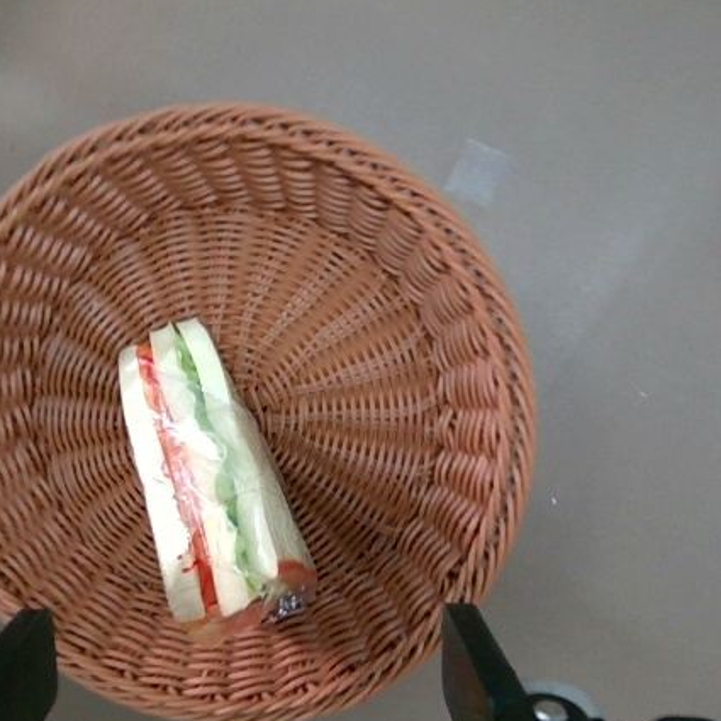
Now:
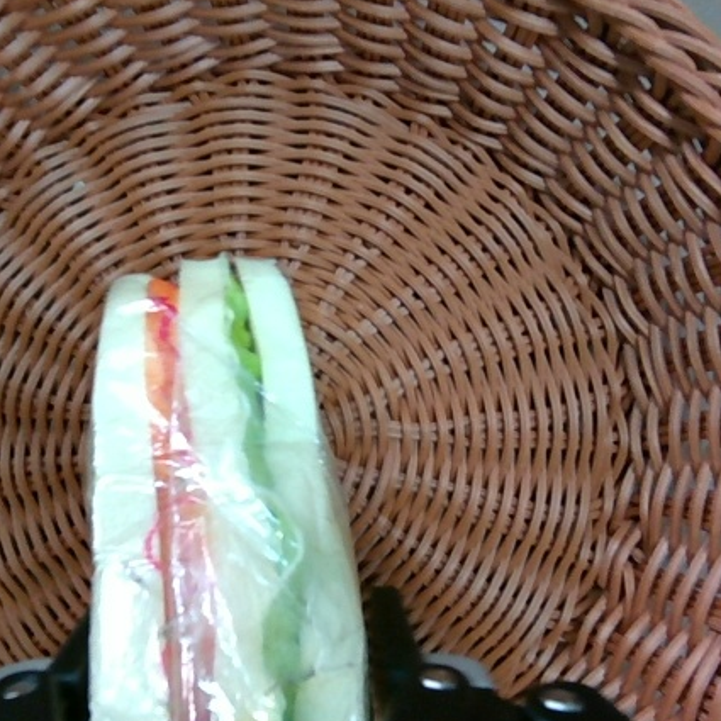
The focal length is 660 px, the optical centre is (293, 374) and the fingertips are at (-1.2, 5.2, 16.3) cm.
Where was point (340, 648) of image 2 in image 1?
[248, 484]
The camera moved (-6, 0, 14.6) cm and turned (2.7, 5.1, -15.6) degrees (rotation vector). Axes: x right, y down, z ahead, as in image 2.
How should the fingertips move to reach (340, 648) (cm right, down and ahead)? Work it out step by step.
In image 1: (248, 484)
Lens distortion: small
Corrected for the turn = (248, 484) rotated by (-2.7, -5.1, 15.6) degrees = (156, 493)
Shift in x = 156 - 340 = -184 px
Pixels from centre = 156 - 293 = -137 px
Depth = (focal length * move right - pixels from centre * move ahead) / shift = (660 * (-6) - (-137) * 14.6) / (-184) = (-3960 - (-2000.2)) / (-184) = -1959.8 / (-184) = 10.7 cm
Right of the camera = (x - centre x) * depth / focal length = (340 - 293) * 10.7 / 660 = 0.8 cm
Down from the camera = (y - centre y) * depth / focal length = (648 - 374) * 10.7 / 660 = 4.4 cm
Offset = (right, down, depth) - fingertips = (0.8, 4.4, 10.7) - (-1.2, 5.2, 16.3) = (2.0, -0.8, -5.6) cm
Would closing now pinch that exact spot? no
